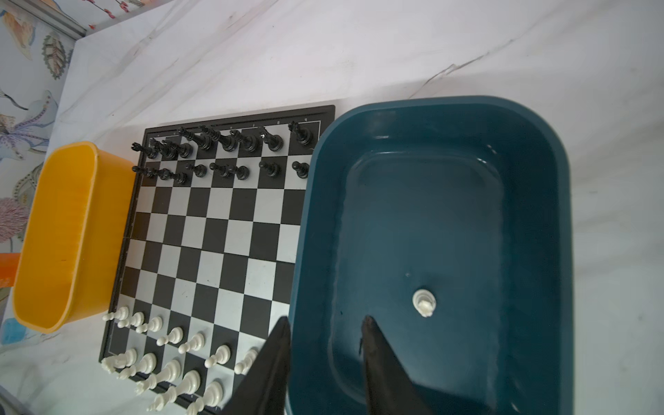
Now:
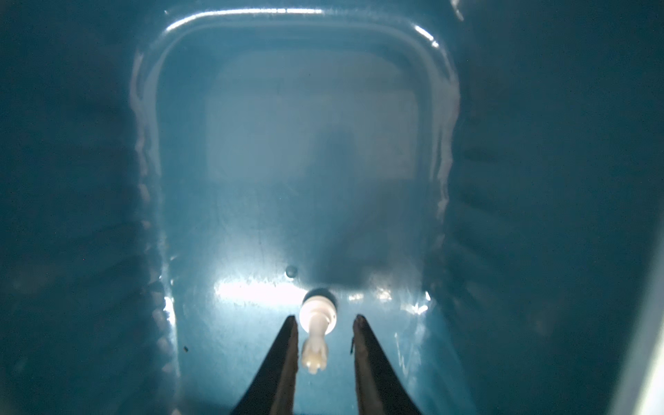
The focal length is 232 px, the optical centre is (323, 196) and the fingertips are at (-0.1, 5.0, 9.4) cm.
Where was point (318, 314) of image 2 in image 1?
[424, 295]
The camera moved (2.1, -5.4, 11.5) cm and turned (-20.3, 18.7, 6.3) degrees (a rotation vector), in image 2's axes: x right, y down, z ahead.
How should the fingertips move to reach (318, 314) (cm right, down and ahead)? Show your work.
In image 1: (424, 295)
Lens distortion: small
With the camera's turn undone = (424, 295) rotated by (20.3, -18.7, -6.3) degrees = (343, 197)
Parallax in y = 197 - 314 = -117 px
Pixels from centre = 197 - 196 = 1 px
Depth = (focal length * move down - pixels from centre * move ahead) / parallax = (232 * (-5.4) - 1 * 11.5) / (-117) = (-1252.8 - 11.5) / (-117) = -1264.3 / (-117) = 10.8 cm
Right of the camera ~ -0.3 cm
Down from the camera ~ 5.2 cm
Offset = (right, down, depth) - fingertips = (-0.3, 5.2, 10.8) - (-0.1, 5.0, 9.4) = (-0.2, 0.2, 1.4) cm
Is that point where the fingertips would close? maybe
